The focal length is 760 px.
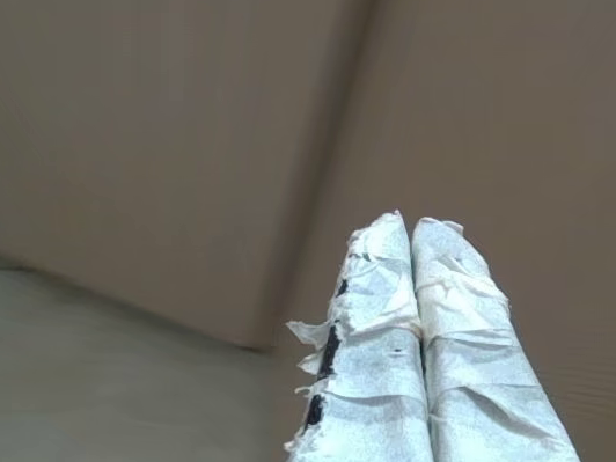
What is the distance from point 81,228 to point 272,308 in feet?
0.699

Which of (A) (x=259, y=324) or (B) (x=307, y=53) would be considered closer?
(B) (x=307, y=53)

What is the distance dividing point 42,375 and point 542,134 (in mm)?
613

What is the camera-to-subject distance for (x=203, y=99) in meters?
0.592

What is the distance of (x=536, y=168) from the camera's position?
0.545m

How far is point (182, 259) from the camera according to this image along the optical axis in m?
0.779

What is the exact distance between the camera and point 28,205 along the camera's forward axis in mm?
778

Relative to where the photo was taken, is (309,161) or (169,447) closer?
(309,161)

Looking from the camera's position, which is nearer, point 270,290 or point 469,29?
point 469,29

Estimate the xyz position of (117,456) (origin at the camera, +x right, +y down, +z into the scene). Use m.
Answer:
(-0.208, 0.249, 0.817)

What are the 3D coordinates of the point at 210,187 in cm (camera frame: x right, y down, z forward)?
(-8.4, -3.8, 67.2)

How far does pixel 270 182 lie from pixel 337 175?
6.3 centimetres

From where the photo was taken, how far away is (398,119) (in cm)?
55.1

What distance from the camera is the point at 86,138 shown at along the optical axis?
67.0 centimetres

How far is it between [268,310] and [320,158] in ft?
0.836

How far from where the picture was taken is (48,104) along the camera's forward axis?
650mm

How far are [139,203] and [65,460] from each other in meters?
0.303

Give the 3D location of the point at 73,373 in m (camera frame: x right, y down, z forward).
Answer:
(-0.266, 0.164, 0.861)

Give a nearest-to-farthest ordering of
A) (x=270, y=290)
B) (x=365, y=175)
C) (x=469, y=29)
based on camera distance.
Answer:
(x=469, y=29)
(x=365, y=175)
(x=270, y=290)

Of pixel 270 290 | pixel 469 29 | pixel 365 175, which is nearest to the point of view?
pixel 469 29

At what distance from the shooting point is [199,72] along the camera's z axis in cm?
57.2

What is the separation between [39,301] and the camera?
0.900 m

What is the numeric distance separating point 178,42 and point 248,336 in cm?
39.6
